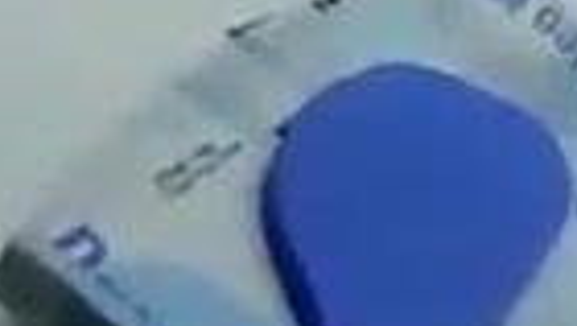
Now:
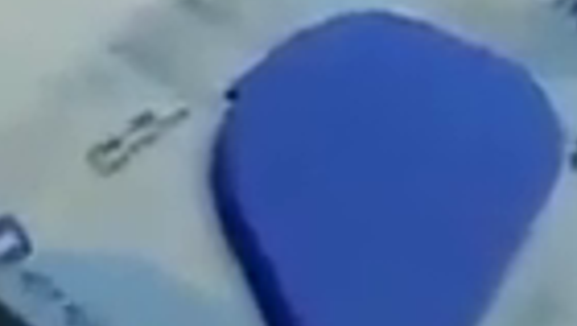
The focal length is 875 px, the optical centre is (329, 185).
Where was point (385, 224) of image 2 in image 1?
[411, 256]
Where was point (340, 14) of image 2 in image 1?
[378, 64]
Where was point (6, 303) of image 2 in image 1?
[87, 298]
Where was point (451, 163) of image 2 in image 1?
[471, 205]
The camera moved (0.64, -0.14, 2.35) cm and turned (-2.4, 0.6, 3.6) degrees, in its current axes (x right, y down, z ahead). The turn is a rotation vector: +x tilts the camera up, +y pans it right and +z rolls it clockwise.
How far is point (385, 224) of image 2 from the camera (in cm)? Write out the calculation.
Match in image 1: (411, 256)
Lens distortion: small
Corrected for the turn = (411, 256) rotated by (2.4, -0.6, -3.6) degrees = (405, 214)
Shift in x = 405 - 385 = 20 px
Pixels from centre = 405 - 329 = 76 px
Depth = (focal length · move right - pixels from centre · move ahead) / shift = (875 · 0.64 - 76 · 2.35) / 20 = (560 - 178.6) / 20 = 381.4 / 20 = 19.1 cm
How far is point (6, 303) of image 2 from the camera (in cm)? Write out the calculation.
Match in image 1: (87, 298)
Lens distortion: too large to triangulate
Estimated depth ≈ 12.1 cm
